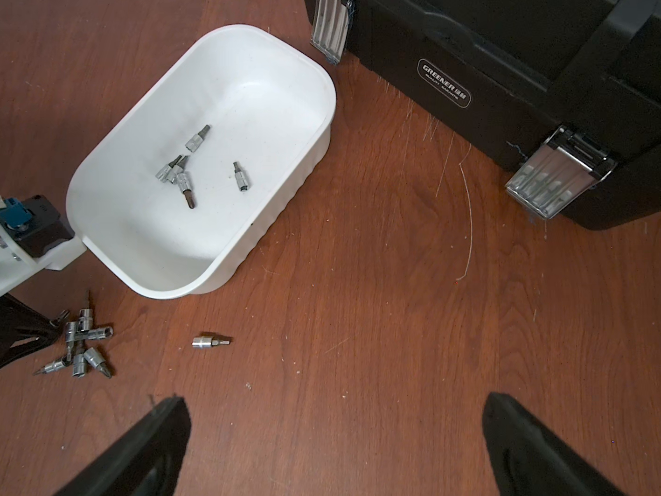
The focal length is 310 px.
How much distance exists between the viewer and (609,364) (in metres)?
0.264

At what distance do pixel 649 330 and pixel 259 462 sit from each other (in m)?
0.353

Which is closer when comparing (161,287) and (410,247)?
(161,287)

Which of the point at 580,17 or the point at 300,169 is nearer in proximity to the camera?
the point at 580,17

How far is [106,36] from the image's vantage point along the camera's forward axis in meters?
0.410

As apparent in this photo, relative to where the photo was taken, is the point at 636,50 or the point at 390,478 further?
the point at 390,478

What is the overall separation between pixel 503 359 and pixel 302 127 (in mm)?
292

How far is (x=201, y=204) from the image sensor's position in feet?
1.095

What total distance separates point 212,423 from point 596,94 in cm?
36.9

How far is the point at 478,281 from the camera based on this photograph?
0.950ft

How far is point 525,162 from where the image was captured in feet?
0.882

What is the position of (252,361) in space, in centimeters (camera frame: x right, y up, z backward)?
(-7.1, -9.6, -29.3)

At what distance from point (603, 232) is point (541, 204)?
0.266ft

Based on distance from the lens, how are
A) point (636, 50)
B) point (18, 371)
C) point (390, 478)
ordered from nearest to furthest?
point (636, 50) < point (390, 478) < point (18, 371)

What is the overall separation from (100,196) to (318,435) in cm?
29.0

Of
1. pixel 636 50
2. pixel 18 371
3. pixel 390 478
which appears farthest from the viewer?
pixel 18 371

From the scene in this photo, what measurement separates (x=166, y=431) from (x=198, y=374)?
0.234 meters

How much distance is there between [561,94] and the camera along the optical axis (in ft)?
0.661

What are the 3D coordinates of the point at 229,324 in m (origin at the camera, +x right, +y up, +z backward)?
(-0.095, -0.067, -0.303)

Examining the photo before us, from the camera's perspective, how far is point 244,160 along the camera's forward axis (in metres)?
0.343

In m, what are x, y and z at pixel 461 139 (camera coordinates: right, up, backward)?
(0.138, 0.107, -0.325)

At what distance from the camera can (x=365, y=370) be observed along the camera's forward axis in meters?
0.282

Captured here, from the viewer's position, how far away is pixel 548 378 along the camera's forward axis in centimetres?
26.5
